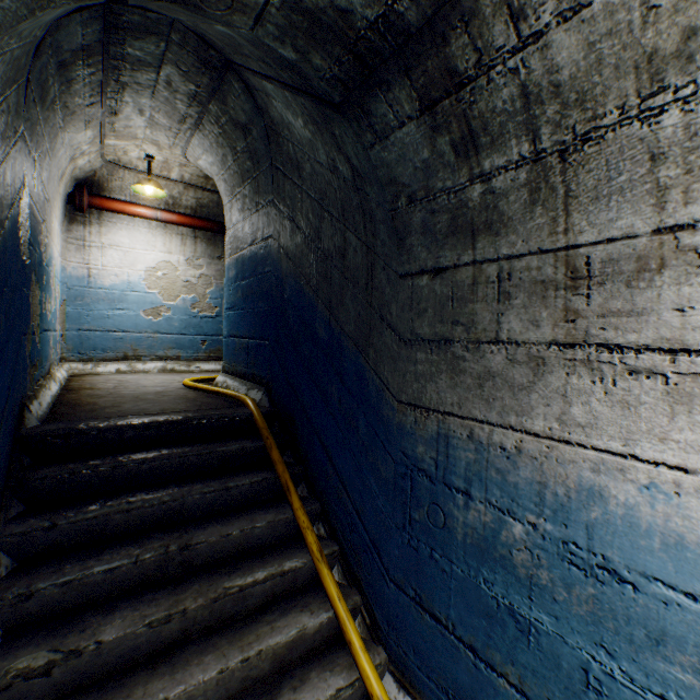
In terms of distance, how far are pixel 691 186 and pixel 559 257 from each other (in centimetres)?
36

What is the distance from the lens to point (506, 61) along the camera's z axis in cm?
112

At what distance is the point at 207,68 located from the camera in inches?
121

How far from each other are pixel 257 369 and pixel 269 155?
6.61 ft

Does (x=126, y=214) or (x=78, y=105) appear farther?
(x=126, y=214)

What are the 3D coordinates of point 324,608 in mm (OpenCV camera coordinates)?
(-147, 1478, 2000)

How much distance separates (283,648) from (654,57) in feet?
8.89

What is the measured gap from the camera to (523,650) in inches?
52.0

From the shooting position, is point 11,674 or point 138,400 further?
point 138,400

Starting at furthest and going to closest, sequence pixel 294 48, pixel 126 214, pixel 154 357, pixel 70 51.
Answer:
1. pixel 154 357
2. pixel 126 214
3. pixel 70 51
4. pixel 294 48

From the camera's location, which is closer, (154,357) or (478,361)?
(478,361)

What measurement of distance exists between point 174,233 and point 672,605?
261 inches

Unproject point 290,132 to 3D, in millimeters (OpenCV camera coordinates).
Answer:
(-455, -1657, 2672)

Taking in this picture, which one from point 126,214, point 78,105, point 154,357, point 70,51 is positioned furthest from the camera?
point 154,357

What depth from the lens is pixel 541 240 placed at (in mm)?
1257

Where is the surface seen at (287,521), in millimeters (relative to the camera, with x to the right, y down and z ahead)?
(-420, 1143, 2338)

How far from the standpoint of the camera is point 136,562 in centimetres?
184

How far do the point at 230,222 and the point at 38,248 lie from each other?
1.91 meters

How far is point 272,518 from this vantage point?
230 centimetres

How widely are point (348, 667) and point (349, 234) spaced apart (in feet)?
7.98

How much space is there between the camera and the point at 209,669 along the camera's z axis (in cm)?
162

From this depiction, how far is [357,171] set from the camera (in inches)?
76.7

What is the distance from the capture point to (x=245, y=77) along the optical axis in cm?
285
